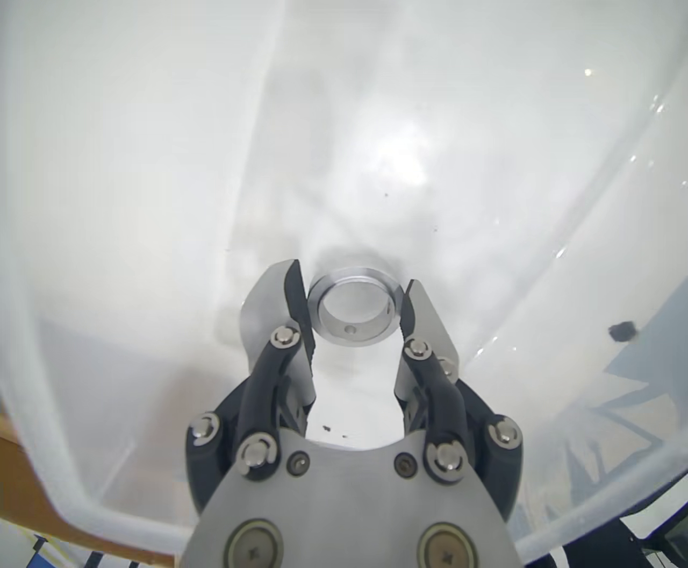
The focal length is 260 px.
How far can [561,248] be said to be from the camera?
0.141 metres

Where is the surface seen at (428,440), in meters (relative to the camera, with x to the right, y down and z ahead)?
(0.020, 0.038, 0.062)

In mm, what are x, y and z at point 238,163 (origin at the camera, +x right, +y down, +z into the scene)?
(-50, -57, 118)

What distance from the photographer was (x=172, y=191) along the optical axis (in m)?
0.125

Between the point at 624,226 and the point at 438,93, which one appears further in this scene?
the point at 624,226

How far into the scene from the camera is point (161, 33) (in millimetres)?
95

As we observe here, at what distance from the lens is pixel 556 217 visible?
0.133 m

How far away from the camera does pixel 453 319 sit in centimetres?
16.3

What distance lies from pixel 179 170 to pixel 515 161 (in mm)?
162

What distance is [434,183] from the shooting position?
0.125 m

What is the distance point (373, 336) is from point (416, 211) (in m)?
0.071

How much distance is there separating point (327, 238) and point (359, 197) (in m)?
0.027

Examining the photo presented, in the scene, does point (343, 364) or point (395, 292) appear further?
point (343, 364)

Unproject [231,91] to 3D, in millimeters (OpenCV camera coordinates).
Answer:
(-48, -82, 105)

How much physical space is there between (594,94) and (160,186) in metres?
0.211

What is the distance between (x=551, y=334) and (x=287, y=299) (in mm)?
178

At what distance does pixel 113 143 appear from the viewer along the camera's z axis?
0.115m

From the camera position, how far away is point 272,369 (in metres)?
0.084

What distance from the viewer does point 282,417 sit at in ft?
0.250

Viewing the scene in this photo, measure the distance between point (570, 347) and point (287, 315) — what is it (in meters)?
0.196

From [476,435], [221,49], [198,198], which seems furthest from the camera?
[198,198]

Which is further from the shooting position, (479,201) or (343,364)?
(343,364)

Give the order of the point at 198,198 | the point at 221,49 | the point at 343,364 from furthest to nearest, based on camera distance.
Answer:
the point at 343,364
the point at 198,198
the point at 221,49
